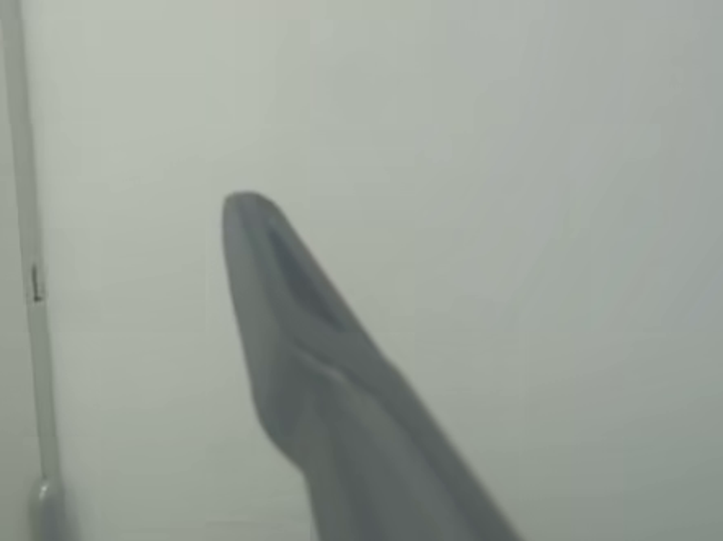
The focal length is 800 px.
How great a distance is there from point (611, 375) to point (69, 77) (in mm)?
504

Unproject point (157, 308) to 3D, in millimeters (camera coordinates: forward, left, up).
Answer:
(752, 188, -39)

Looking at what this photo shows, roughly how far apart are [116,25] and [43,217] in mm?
213

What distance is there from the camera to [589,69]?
0.610 meters

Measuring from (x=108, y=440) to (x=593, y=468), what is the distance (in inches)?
17.04

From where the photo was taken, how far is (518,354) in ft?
2.238

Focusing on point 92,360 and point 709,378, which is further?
point 92,360

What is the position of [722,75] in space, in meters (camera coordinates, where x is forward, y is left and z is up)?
(0.595, -0.226, 0.129)

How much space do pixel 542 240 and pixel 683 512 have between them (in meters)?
0.218

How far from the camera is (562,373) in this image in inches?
26.70

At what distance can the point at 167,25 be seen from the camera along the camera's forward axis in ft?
2.190

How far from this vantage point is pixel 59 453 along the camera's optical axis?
0.834m

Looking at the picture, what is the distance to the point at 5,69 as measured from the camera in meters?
0.679

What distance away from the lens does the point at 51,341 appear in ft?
2.626

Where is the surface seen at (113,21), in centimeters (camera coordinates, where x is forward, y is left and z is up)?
(67.6, 21.3, 22.3)

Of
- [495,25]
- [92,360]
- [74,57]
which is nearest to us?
[495,25]

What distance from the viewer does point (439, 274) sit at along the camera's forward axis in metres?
0.678

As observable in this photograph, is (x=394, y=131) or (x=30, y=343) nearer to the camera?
(x=394, y=131)

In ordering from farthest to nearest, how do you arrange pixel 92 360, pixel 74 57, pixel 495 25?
pixel 92 360
pixel 74 57
pixel 495 25

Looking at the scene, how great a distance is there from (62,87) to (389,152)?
30.8 cm

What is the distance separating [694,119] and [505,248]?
0.489 feet

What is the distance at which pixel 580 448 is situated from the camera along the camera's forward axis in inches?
27.21
